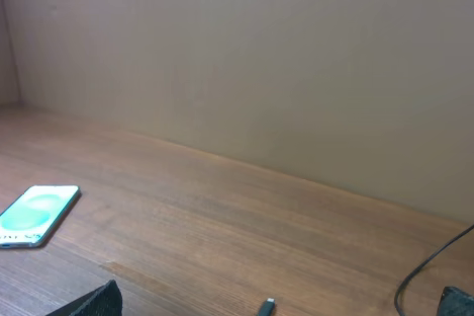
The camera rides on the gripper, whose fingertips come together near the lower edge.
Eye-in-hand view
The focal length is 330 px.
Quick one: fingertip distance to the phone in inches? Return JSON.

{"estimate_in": 17.0}

